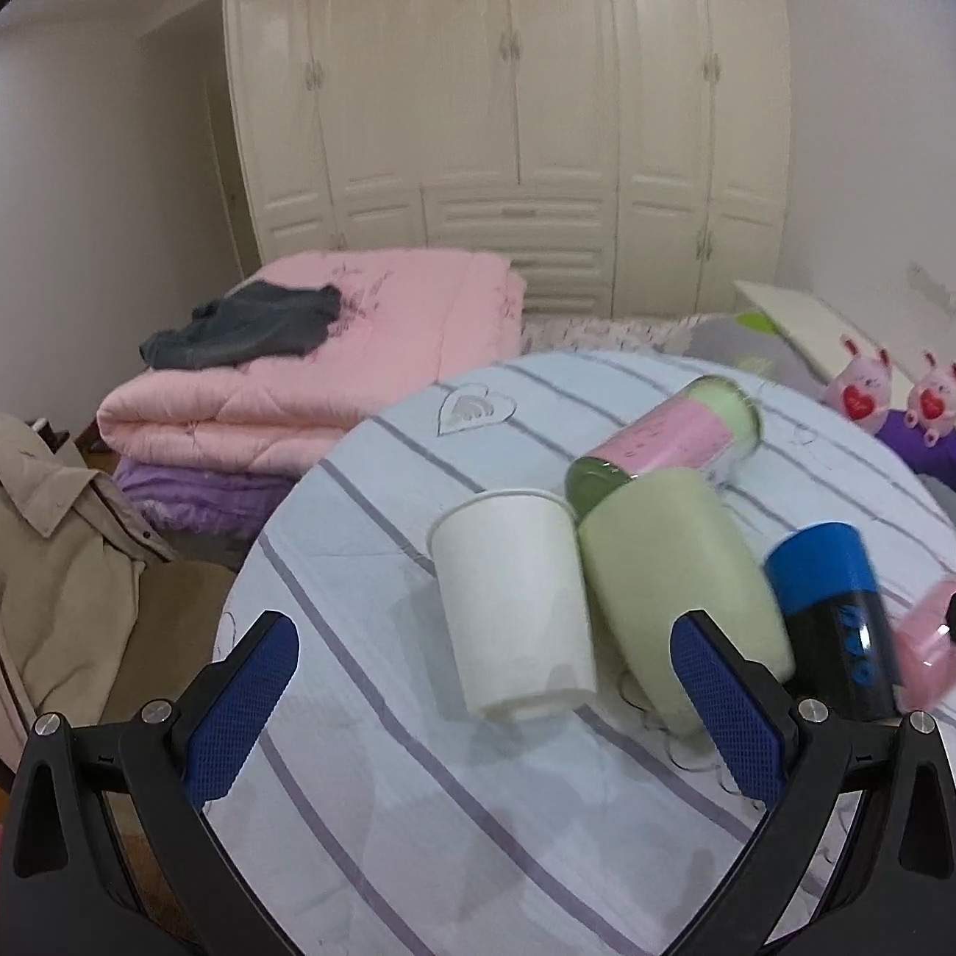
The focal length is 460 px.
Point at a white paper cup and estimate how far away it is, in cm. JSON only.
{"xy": [505, 556], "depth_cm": 18.3}
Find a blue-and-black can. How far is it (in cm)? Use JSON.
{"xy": [820, 572], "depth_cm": 16.4}
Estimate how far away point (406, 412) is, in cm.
36.8
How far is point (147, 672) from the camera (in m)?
0.482
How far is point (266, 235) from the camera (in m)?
1.694
